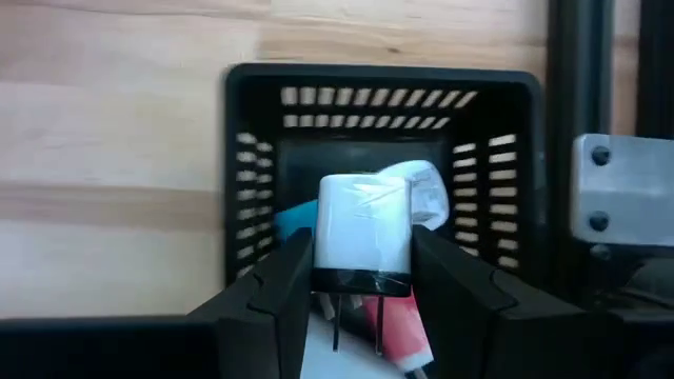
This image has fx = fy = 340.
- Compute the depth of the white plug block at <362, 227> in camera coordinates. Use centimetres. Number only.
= 9.9
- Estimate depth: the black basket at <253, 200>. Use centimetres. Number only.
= 13.0
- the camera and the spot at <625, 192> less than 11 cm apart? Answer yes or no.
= No
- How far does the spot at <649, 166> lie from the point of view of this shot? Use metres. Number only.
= 0.159
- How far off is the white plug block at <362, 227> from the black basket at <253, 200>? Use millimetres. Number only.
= 51
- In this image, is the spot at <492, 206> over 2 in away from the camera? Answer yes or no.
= Yes
